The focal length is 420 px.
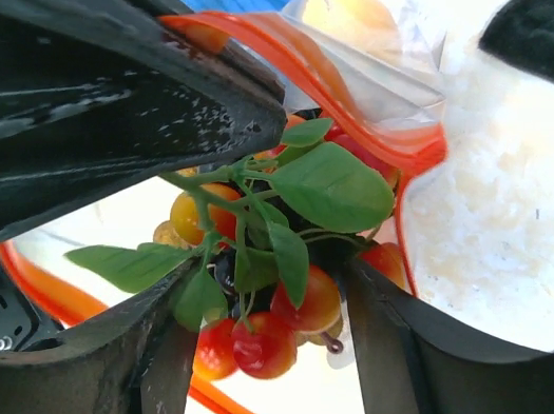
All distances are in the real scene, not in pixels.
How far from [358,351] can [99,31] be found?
109mm

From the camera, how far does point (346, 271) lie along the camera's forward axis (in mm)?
145

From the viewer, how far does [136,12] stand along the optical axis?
0.206ft

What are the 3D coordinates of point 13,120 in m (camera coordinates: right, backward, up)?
(-0.042, -0.066, 0.014)

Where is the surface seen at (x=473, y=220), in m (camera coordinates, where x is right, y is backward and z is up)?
(0.146, -0.303, -0.010)

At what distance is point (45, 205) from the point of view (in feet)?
0.268

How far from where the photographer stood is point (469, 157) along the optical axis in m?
0.310

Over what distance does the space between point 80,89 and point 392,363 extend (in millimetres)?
81

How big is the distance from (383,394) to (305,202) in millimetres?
51

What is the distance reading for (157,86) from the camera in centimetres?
6.9

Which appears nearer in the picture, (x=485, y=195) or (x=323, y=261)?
(x=323, y=261)

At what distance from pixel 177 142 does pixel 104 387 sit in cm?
4.6

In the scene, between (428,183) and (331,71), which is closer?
(331,71)

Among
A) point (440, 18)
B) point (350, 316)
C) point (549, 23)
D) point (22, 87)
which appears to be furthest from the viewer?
point (440, 18)

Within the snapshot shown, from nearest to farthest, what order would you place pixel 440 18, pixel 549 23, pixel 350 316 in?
pixel 350 316 < pixel 549 23 < pixel 440 18

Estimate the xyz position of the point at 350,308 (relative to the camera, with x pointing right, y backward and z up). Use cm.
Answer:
(2.5, -13.8, -3.4)

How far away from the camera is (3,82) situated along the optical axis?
60 mm

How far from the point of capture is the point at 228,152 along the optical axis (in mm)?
91

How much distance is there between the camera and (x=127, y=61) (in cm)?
6.3

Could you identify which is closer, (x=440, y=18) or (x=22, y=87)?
(x=22, y=87)

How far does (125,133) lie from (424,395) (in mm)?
71

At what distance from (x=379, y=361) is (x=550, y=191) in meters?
0.261

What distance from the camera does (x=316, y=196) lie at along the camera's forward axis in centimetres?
10.8
